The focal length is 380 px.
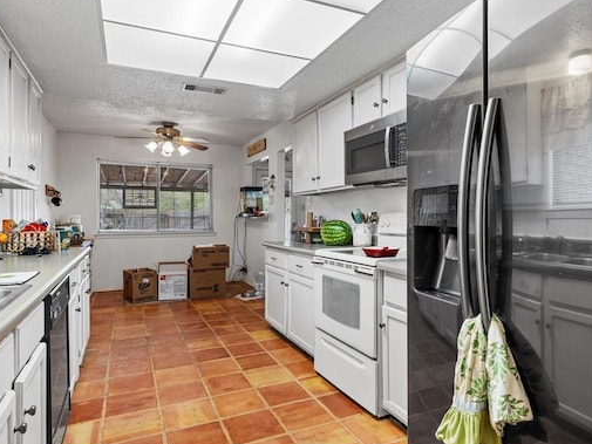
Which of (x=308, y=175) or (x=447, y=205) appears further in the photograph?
(x=308, y=175)

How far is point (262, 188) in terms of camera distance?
5.92 m

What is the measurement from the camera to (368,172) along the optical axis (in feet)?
9.07

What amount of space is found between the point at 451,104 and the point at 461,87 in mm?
56

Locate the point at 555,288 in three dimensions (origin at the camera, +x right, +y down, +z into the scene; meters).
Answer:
(0.59, 0.15, 0.85)

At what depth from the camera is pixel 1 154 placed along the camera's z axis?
2.20 m

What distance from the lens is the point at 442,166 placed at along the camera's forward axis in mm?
1201

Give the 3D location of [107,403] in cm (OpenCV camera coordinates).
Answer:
(-117, 113, 241)

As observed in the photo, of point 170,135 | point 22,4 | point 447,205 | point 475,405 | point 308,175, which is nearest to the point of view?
point 475,405

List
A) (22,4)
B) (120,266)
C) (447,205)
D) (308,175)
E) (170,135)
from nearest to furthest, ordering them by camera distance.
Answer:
(447,205) < (22,4) < (308,175) < (170,135) < (120,266)

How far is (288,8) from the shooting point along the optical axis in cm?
203

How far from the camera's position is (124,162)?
19.0ft

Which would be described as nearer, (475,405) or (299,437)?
(475,405)

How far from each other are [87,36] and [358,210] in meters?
2.29

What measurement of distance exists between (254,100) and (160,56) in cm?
111

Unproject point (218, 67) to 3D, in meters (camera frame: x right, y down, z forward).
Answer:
(-0.58, -1.17, 2.86)

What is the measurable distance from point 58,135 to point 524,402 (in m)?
6.17

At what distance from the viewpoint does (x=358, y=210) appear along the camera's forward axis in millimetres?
3272

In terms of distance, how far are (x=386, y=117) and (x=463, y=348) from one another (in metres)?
1.87

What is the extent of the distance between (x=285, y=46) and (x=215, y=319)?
9.88 ft

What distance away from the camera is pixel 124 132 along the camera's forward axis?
214 inches

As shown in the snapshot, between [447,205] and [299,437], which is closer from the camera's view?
[447,205]

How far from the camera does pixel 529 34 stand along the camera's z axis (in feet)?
2.96
